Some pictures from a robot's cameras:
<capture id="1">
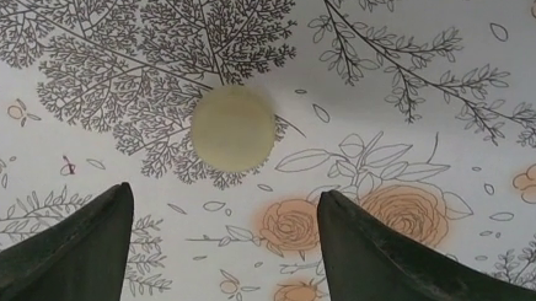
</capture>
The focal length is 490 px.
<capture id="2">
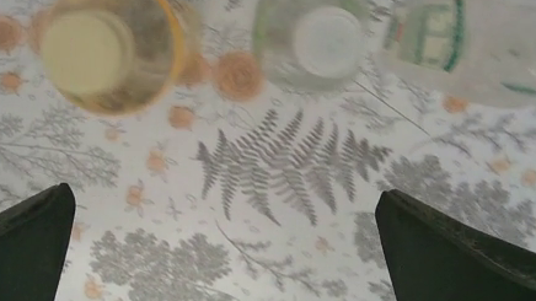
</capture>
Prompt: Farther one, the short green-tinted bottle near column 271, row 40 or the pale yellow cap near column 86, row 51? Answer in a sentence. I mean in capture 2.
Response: Given the short green-tinted bottle near column 271, row 40 and the pale yellow cap near column 86, row 51, the farther one from the lens is the short green-tinted bottle.

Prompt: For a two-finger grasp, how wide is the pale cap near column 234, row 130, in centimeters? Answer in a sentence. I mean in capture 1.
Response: To grasp the pale cap near column 234, row 130, the gripper must open about 3.1 cm.

